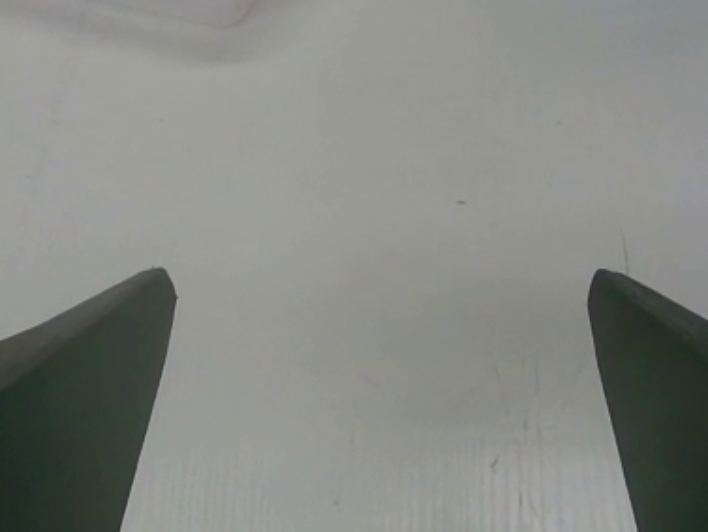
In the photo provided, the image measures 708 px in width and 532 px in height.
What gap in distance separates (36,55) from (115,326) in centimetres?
49.4

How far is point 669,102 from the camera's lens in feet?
1.344

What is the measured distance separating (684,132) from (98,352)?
37.4 cm

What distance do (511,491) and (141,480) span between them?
0.191m

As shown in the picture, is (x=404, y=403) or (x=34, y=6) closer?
(x=404, y=403)

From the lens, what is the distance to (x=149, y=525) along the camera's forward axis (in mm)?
388

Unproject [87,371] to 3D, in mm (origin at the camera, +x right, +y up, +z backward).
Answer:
(-40, -15, -112)

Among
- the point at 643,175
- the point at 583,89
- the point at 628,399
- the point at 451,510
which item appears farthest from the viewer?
the point at 583,89

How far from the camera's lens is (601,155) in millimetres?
407

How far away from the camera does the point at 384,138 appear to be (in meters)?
0.444

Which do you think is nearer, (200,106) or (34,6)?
(200,106)

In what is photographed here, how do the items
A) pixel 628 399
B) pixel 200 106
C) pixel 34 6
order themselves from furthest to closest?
pixel 34 6 > pixel 200 106 > pixel 628 399

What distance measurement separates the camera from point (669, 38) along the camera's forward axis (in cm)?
42.6

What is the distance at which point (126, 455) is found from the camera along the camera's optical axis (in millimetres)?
130

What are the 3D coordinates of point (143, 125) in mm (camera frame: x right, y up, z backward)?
(-141, 95, -492)

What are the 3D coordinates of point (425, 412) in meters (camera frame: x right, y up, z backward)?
(0.036, -0.073, -0.376)

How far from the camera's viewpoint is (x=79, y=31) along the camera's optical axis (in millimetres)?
543

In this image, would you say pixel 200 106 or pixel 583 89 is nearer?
pixel 583 89

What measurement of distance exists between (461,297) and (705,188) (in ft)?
0.474

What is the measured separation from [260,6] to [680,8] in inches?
11.09

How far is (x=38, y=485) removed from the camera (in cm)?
9.8

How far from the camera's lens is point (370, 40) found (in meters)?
0.476

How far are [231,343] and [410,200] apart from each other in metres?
0.129
